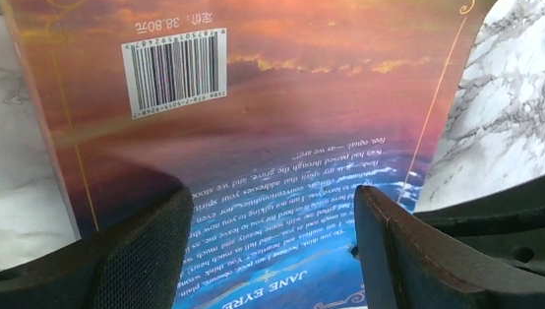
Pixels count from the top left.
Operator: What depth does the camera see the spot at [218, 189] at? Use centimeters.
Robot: 15.3 cm
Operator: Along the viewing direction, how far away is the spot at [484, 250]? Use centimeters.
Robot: 20.7 cm
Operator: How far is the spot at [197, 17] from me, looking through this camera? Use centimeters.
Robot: 10.8 cm
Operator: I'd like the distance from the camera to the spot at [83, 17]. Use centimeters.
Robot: 9.6 cm
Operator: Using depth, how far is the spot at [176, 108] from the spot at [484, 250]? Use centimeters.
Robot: 16.8 cm
